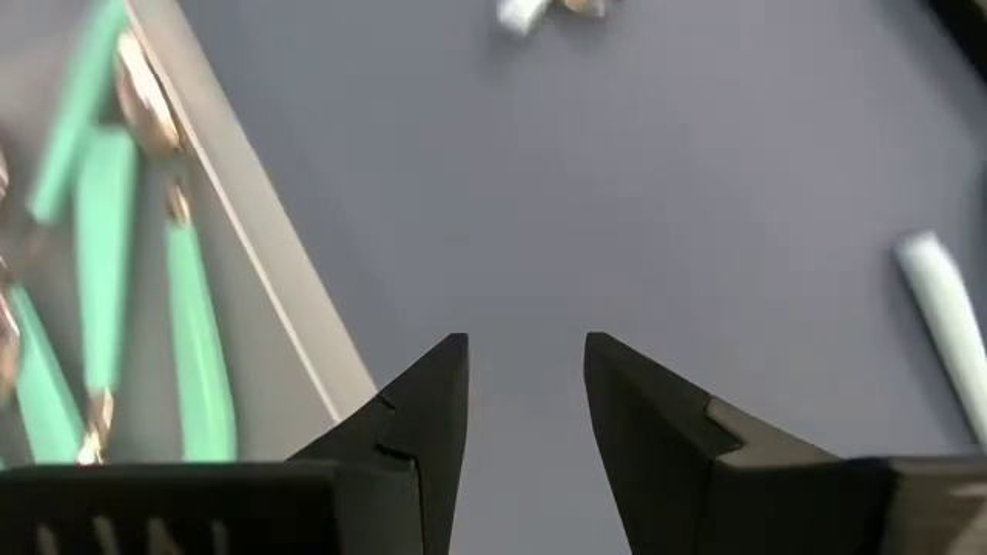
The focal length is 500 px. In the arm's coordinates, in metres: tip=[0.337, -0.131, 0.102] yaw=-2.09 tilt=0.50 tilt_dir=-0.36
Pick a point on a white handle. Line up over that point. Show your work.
White handle: at (941, 293)
Going straight down, the gripper lands at: (537, 354)
Offset right in the picture ~ 0.161 m
Offset up in the picture ~ 0.023 m
Picture right, in the arm's axes = (cos(yaw), sin(yaw)) = (cos(-2.09), sin(-2.09)) = (-0.496, -0.868)
Picture up, in the arm's axes = (-sin(yaw), cos(yaw)) = (0.868, -0.496)
Move = offset right * picture right + offset up * picture up = 0.161 * (-0.496, -0.868) + 0.023 * (0.868, -0.496) = (-0.060, -0.151) m
Goal = tip + move = (0.337, -0.131) + (-0.060, -0.151) = (0.277, -0.282) m
Length of the move = sqrt((-0.060)**2 + (-0.151)**2) = 0.162 m
Lined up already (within 0.02 m)? 0.162 >= 0.02, so no
